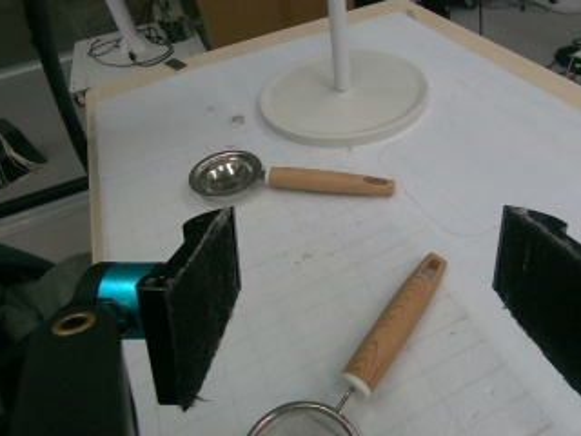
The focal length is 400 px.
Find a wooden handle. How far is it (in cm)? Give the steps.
Location: (316, 180)
Endpoints: (266, 176), (392, 187)
Size in the image = sqrt((392 - 266)^2 + (187 - 176)^2) = 126 px
Real size: about 12.0 cm
Distance from the camera = focal length * real size / size in the image = 400 * 12.0 / 126 = 38.1 cm
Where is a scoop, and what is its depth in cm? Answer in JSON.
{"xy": [229, 169], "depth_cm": 40.7}
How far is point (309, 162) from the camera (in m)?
0.415
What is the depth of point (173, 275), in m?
0.071
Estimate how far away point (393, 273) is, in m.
0.309
